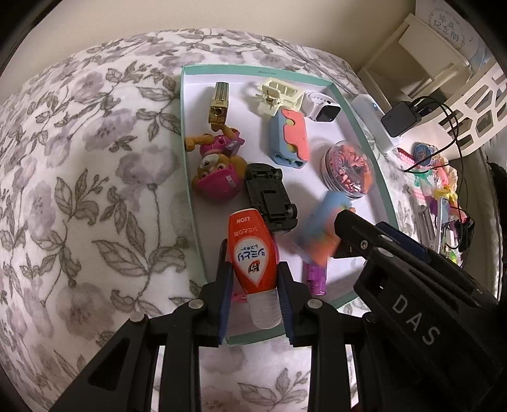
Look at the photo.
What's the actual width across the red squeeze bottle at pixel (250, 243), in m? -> About 0.025m across.
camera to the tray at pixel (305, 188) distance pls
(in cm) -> Approximately 19.9cm.
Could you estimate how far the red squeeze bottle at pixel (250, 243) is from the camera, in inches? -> Its depth is about 4.4in.
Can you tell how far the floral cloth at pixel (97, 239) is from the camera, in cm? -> That's 13.5cm.
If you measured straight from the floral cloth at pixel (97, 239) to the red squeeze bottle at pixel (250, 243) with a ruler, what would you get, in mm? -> Estimated: 142mm.
